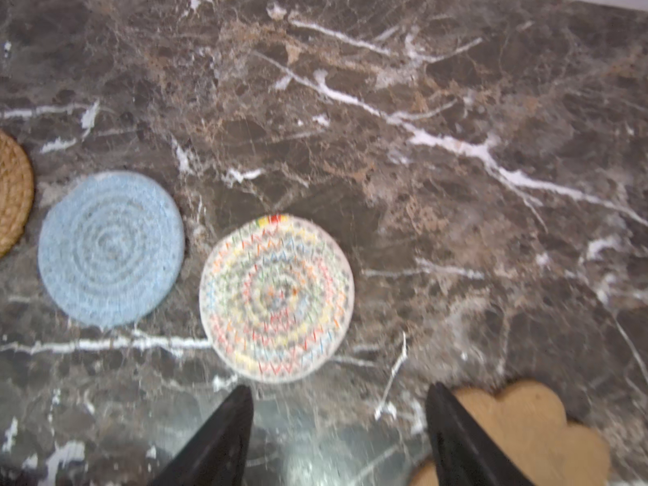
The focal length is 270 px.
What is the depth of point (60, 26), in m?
0.223
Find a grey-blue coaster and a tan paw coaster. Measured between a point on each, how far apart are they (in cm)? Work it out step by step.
Grey-blue coaster: pixel (112, 231), depth: about 19.7 cm
Tan paw coaster: pixel (558, 451), depth: about 16.6 cm
Gap in the image plane: about 32.3 cm
Depth gap = 19.7 - 16.6 = 3.1 cm
Distance = sqrt(gap in the image plane^2 + depth gap^2) = sqrt(32.3^2 + 3.1^2) = 32.4 cm
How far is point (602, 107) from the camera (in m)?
0.193
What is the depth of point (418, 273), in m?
0.188
